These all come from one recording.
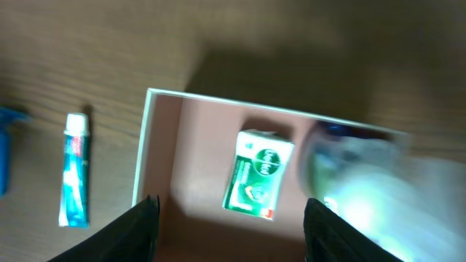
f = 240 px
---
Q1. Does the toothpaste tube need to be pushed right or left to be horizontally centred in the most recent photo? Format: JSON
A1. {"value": "right"}

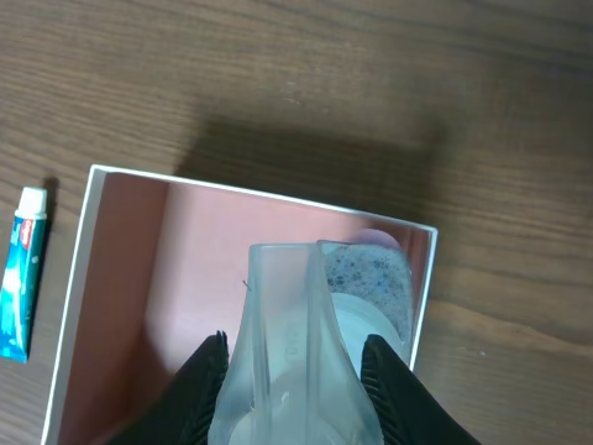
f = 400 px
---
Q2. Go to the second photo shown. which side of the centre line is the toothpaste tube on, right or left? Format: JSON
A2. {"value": "left"}

